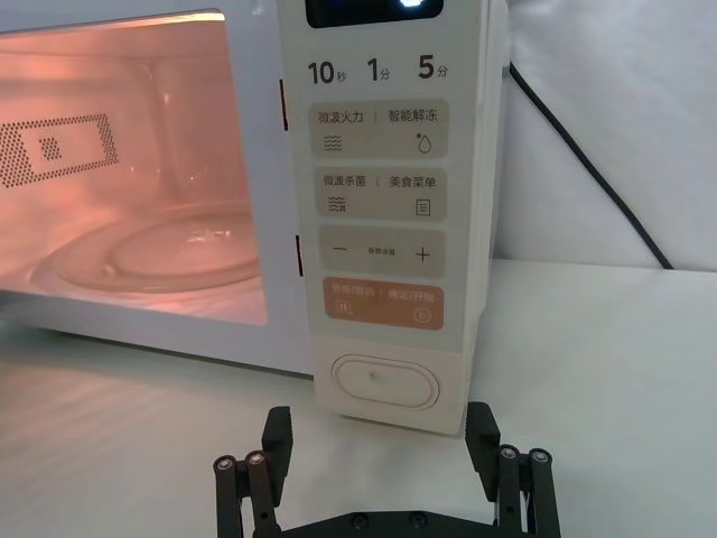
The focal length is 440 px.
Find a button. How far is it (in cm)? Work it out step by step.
Position in the image: (383, 385)
Edge pixels: (332, 372), (438, 390)
Size in pixels = sqrt((438 - 332)^2 + (390 - 372)^2) = 108 px
Physical size ≈ 5.6 cm
Depth = focal length * physical size / size in pixels = 440 * 5.6 / 108 = 22.8 cm
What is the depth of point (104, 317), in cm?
30.0
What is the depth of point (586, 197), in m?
0.416
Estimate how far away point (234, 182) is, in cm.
54.1
